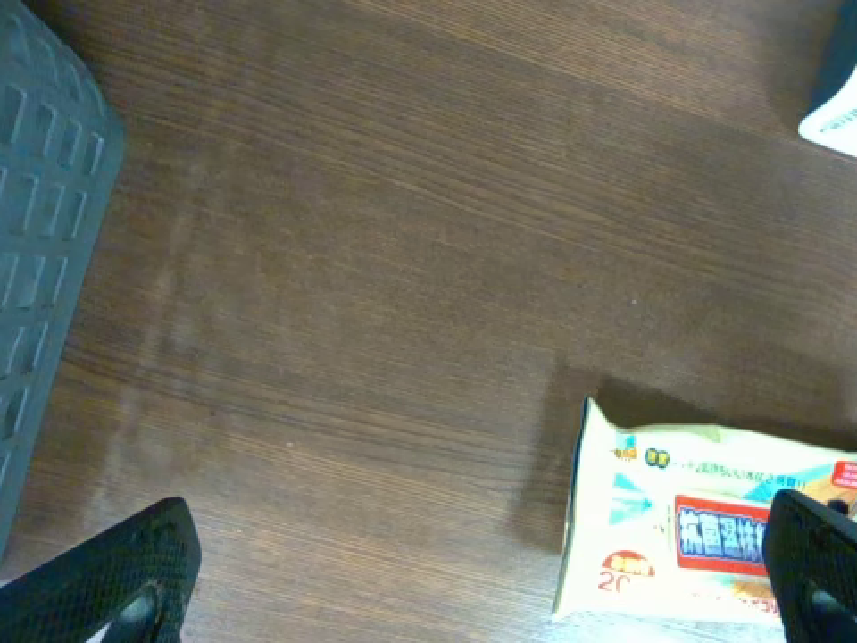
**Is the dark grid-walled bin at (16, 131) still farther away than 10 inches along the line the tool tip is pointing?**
no

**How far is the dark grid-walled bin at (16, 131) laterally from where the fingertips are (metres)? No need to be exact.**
left by 0.20 metres

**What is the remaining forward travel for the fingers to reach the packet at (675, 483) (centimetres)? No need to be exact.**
about 21 centimetres

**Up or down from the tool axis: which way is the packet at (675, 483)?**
down

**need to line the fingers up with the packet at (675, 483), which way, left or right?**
right

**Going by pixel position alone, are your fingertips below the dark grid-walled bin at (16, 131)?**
yes

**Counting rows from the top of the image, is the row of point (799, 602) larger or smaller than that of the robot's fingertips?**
larger

